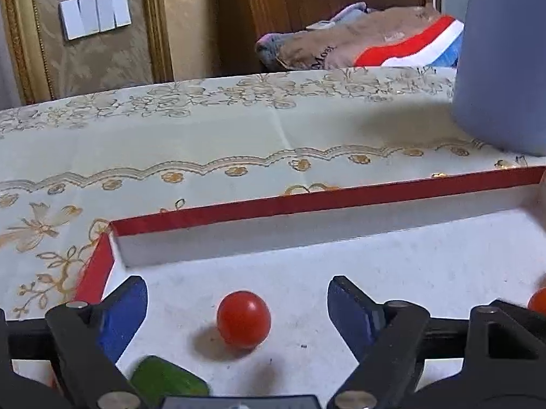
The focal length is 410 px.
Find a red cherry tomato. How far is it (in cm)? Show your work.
Pixel: (244, 318)
Edges: (219, 337), (266, 304)
Apparent size = sqrt((266 - 219)**2 + (337 - 304)**2) = 57 px
Real size ~ 2.6 cm
Depth = focal length * real size / apparent size = 410 * 2.6 / 57 = 18.7 cm
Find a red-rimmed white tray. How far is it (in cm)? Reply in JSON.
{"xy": [296, 202], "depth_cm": 23.2}
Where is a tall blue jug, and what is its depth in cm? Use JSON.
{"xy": [522, 43], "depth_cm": 29.9}
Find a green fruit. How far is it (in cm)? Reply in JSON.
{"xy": [168, 377], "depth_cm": 14.2}
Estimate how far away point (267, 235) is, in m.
0.24
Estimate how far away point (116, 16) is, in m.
0.85
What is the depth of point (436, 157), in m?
0.33
